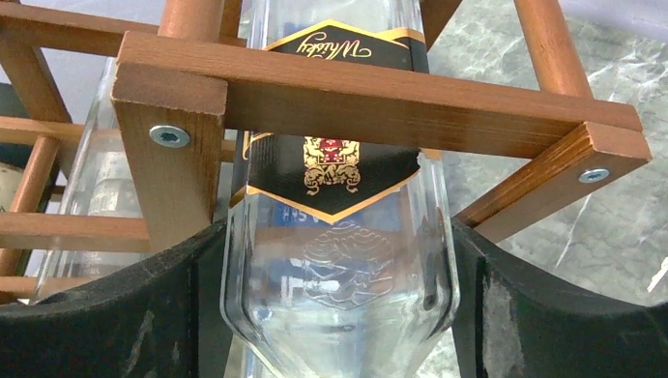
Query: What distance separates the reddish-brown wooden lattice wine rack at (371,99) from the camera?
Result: 90 mm
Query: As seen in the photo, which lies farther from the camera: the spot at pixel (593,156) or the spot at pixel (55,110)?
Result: The spot at pixel (55,110)
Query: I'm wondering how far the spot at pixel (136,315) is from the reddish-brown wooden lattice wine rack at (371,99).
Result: 62 mm
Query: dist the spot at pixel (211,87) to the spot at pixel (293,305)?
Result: 57 mm
